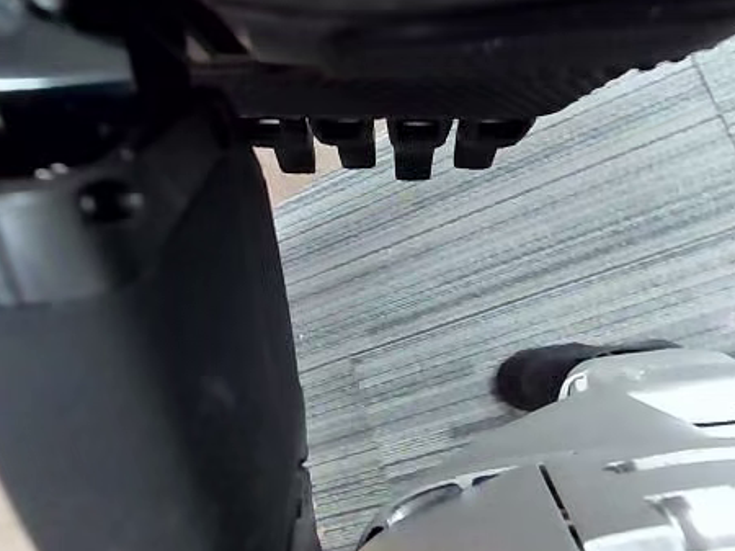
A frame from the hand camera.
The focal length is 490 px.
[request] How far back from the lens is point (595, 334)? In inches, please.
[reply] 21.7
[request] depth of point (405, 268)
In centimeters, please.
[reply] 63.4
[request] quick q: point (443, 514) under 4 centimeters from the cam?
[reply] No
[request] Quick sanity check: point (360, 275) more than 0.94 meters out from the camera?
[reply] No
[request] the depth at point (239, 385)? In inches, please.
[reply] 2.4
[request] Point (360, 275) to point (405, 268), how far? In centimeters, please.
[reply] 6.3
